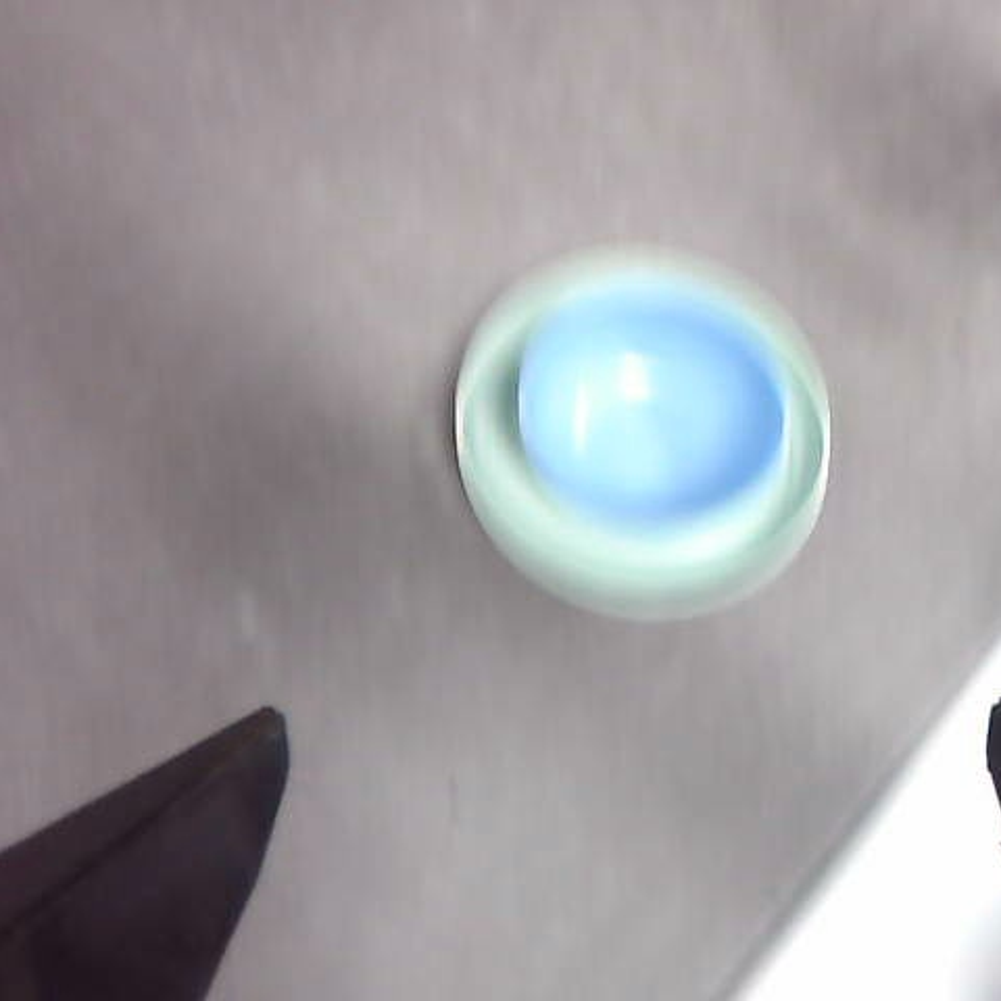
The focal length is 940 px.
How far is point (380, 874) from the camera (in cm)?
43.2
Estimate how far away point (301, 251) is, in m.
0.534
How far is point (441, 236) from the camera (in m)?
0.550
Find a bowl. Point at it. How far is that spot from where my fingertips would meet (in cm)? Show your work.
Where the fingertips would meet: pixel (648, 728), depth ≈ 12.3 cm
Bowl: pixel (647, 405), depth ≈ 52.7 cm
Forward = object depth - fingertip depth = 52.7 - 12.3 = 40.4 cm
Right of the fingertips ≈ 0.2 cm
Down from the fingertips ≈ -8.3 cm
Total distance = sqrt(forward^2 + right^2 + down^2) = sqrt(40.4^2 + 0.2^2 + (-8.3)^2) = 41.2 cm
